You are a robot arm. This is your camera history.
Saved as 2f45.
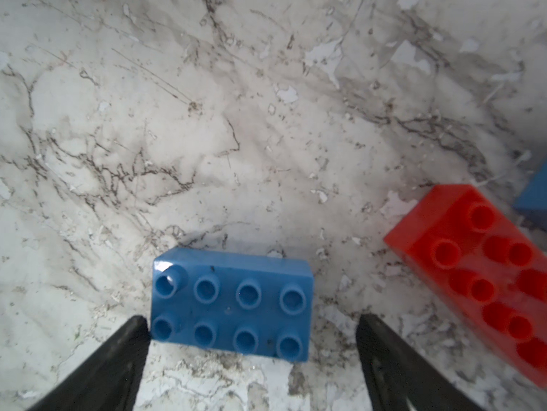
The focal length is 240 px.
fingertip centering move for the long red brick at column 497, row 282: right by 3.5 inches / up by 0.9 inches
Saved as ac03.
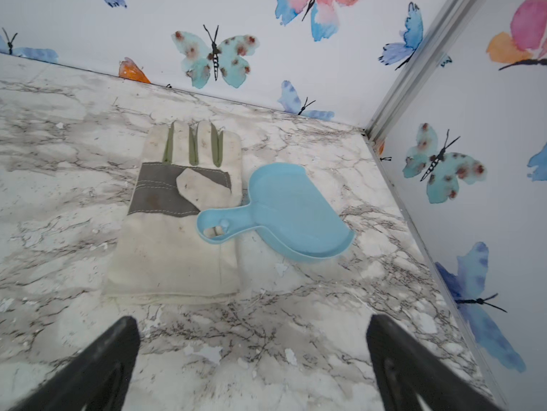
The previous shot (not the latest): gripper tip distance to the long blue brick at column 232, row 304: 0.6 inches
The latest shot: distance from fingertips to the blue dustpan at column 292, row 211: 8.9 inches
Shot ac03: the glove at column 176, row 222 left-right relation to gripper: left
